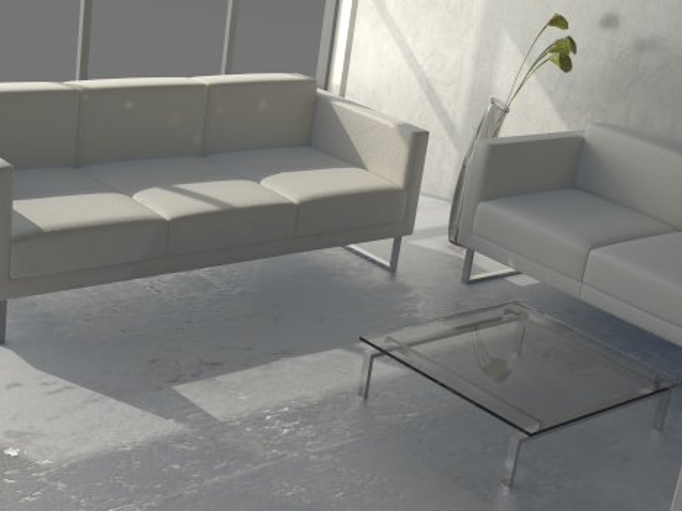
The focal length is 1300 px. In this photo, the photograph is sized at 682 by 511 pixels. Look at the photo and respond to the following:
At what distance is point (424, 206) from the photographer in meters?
6.22

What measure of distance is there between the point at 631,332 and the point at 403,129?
1202 millimetres

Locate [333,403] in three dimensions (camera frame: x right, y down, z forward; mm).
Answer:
(-22, 467, 4075)

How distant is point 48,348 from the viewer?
4180 mm

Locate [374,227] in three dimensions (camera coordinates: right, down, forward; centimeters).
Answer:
(13, -11, 512)

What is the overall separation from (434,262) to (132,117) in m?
1.42

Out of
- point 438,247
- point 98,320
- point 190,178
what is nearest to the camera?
point 98,320

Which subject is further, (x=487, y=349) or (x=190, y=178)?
(x=190, y=178)

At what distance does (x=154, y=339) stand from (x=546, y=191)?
1.88 meters

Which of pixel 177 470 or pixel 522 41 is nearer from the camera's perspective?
pixel 177 470

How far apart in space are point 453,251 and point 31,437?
2482 mm

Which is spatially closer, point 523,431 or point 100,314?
point 523,431

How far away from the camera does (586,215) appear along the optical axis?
200 inches

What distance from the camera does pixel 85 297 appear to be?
4.61 meters

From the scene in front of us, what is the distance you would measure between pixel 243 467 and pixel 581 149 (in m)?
2.50

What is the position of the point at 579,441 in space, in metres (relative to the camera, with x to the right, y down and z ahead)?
(0.75, 0.59, 4.05)

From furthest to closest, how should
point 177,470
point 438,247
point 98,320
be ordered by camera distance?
1. point 438,247
2. point 98,320
3. point 177,470

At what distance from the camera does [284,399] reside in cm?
406

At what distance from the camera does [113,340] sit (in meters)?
4.30

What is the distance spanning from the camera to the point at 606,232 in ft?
16.1

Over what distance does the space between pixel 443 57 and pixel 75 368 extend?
2936mm

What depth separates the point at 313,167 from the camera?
5190 millimetres

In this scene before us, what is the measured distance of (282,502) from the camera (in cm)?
347
